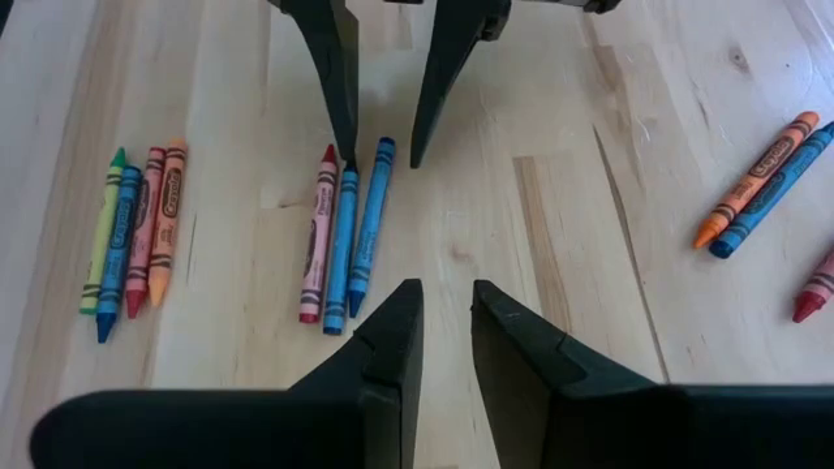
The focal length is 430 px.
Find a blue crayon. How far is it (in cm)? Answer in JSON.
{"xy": [117, 261], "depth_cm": 20.6}
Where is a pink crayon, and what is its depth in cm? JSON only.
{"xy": [329, 171], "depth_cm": 21.3}
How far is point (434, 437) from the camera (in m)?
0.171
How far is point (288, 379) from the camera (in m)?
0.185
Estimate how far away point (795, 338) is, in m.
0.172
